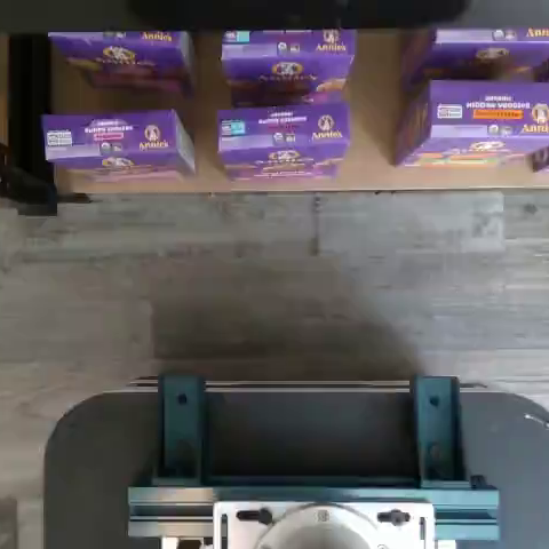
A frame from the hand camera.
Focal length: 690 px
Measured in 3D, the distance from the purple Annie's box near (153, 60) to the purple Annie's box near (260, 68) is 12.5 cm.
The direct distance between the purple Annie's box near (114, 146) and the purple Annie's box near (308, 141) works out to 20.3 cm.
